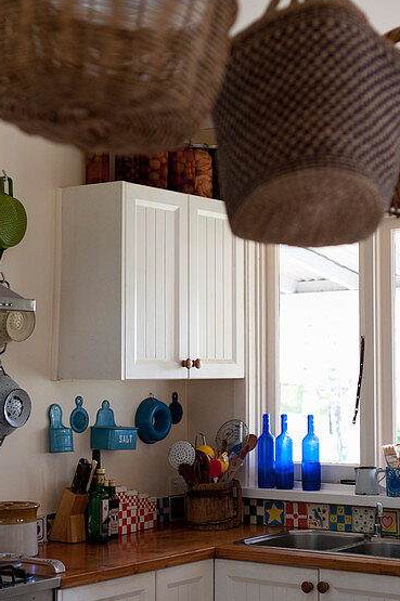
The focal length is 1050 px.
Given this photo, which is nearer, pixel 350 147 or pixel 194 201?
pixel 350 147

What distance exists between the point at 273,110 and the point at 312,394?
11.4 ft

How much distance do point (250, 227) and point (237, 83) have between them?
18cm

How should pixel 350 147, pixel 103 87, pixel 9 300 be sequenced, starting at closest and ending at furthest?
pixel 103 87 → pixel 350 147 → pixel 9 300

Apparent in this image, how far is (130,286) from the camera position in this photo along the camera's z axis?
4.04 meters

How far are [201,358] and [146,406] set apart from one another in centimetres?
38

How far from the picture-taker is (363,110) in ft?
4.17

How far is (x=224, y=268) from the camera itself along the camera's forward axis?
4507 mm

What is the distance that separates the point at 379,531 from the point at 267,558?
1.96 ft

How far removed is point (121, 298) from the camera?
4.00 metres

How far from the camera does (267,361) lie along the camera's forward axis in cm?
473

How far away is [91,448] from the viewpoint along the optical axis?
432 cm

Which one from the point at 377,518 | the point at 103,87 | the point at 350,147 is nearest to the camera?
the point at 103,87

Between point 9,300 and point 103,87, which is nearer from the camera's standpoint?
point 103,87

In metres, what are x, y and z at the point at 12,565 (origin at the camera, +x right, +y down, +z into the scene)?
(-0.61, 0.87, 3.47)

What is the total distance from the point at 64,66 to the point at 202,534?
345 cm

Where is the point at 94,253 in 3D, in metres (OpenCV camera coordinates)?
(-0.41, -0.18, 4.10)

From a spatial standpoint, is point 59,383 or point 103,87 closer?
point 103,87

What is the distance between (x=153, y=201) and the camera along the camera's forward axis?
4.19 metres

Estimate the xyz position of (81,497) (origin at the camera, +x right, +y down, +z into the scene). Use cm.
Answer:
(-45, 76, 407)

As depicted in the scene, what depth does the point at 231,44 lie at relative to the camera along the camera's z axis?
4.32 ft

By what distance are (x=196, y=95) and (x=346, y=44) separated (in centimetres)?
26

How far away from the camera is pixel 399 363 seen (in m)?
4.43
